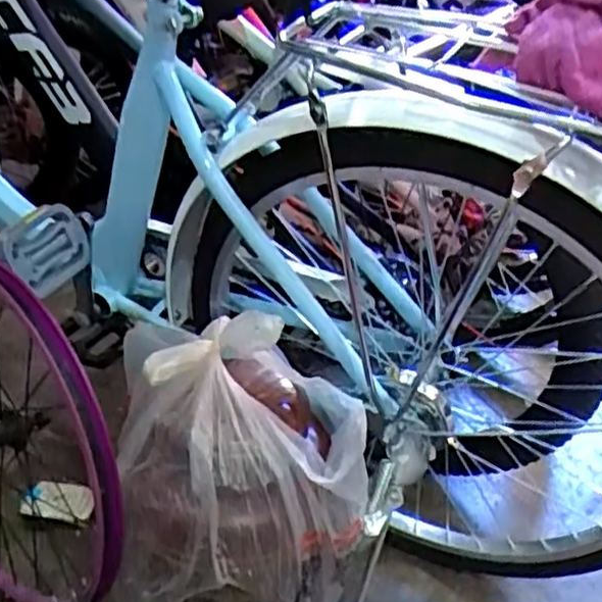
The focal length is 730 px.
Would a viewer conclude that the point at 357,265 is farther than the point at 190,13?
Yes

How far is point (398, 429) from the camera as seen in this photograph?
73.2cm

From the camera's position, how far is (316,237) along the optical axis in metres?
1.033

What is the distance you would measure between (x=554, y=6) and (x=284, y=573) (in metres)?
0.529

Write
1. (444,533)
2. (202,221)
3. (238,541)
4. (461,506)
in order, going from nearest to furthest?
(238,541) < (202,221) < (444,533) < (461,506)

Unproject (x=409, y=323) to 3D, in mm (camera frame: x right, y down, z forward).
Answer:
(121, 26, 816)

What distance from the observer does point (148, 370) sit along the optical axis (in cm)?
62.4

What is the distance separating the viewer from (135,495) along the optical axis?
670mm

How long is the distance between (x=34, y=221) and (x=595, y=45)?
53.0cm

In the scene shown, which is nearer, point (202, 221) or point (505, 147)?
point (505, 147)

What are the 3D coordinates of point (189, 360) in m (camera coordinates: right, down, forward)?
(-0.095, 0.051, 0.620)

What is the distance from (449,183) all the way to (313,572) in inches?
15.85

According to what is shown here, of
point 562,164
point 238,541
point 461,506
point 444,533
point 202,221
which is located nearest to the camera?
point 562,164

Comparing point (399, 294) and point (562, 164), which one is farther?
point (399, 294)

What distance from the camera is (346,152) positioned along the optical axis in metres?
0.637

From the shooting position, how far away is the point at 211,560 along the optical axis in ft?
2.050

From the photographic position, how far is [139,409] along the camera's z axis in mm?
695

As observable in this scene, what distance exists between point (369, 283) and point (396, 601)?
409 mm

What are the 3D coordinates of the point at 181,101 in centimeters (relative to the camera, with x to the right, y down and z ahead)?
(-11.8, -19.6, 73.1)

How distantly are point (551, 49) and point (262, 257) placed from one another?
39.3cm

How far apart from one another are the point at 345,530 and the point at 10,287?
397mm

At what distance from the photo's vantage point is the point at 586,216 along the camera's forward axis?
1.855 feet

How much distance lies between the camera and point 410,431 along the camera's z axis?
73.7 cm
